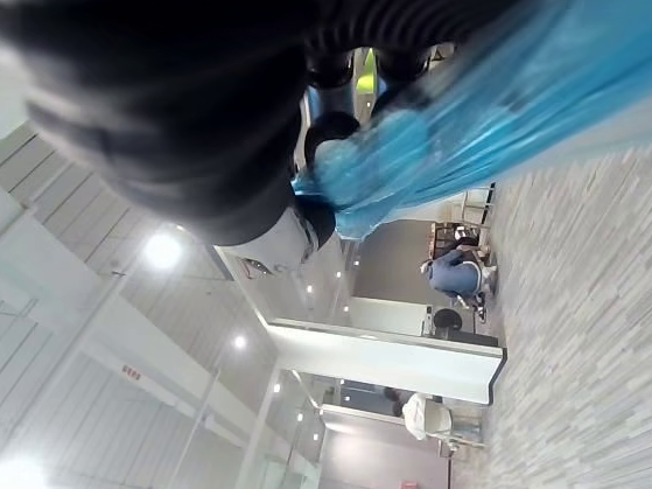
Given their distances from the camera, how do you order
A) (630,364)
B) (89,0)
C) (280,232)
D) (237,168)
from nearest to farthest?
1. (89,0)
2. (237,168)
3. (280,232)
4. (630,364)

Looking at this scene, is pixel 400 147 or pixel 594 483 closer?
pixel 400 147

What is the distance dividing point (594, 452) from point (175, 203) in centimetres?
218.4

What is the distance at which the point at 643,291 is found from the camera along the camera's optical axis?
1321 millimetres

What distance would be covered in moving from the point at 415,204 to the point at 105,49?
0.249ft

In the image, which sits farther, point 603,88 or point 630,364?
point 630,364

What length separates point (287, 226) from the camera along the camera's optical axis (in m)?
0.087

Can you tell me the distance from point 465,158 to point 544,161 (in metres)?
0.017

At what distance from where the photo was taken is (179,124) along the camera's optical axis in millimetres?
49

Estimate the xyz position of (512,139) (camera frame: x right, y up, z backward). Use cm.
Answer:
(4.1, 2.3, -7.7)

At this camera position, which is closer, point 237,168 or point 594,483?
point 237,168

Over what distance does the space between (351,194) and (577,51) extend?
5.5 centimetres

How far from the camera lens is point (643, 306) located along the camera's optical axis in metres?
1.314

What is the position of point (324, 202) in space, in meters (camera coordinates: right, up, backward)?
(0.000, 0.012, -0.099)

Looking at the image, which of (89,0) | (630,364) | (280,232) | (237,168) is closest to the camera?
(89,0)

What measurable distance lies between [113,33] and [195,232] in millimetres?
40

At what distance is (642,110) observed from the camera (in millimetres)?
66

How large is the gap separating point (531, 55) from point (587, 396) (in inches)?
86.11

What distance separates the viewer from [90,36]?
40mm

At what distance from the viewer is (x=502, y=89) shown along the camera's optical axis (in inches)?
2.75

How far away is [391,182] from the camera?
0.091m

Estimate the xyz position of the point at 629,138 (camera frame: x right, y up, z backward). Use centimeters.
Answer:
(6.7, 2.4, -7.6)

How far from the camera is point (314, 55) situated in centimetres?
7.1
